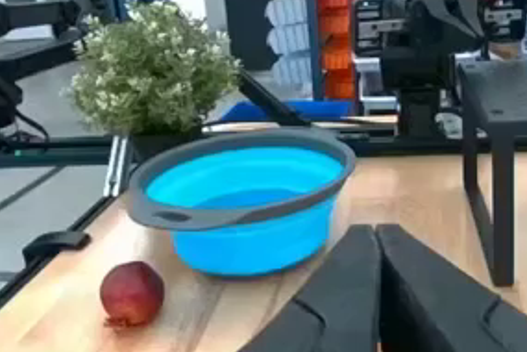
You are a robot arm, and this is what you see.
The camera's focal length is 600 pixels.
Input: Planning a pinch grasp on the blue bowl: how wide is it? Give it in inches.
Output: 6.5 inches
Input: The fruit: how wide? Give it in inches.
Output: 1.8 inches
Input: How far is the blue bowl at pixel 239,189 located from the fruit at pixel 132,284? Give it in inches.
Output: 7.1 inches
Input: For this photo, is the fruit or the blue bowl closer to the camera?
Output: the fruit
